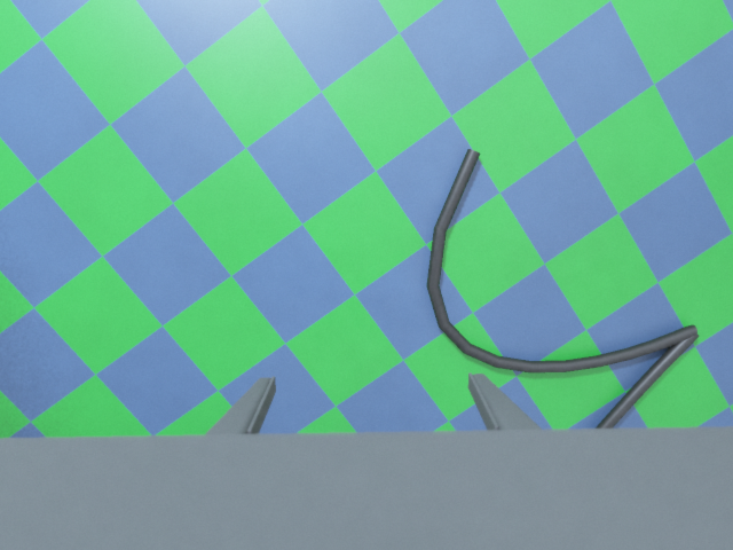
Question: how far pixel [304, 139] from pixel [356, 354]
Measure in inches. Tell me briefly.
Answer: Somewhere around 4.5 in.

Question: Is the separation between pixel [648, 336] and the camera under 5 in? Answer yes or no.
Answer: no

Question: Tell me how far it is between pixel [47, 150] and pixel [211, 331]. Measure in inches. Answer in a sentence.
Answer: They're about 4.5 in apart.

